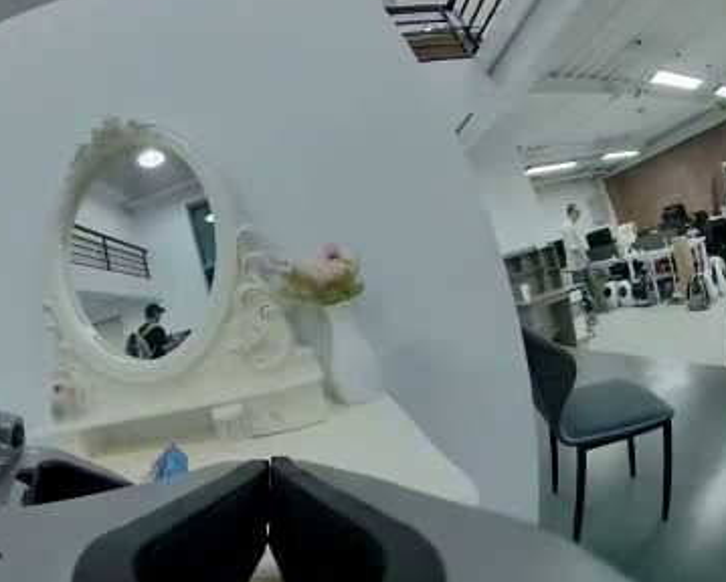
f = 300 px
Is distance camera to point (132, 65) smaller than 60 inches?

yes

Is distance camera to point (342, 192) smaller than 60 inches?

yes

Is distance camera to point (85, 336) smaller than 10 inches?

no

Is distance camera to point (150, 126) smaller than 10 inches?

no

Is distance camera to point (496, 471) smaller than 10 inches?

no

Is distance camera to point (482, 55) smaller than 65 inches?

no

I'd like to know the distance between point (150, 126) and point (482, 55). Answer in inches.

Close to 120 inches.

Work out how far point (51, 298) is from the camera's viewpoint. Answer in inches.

20 inches.

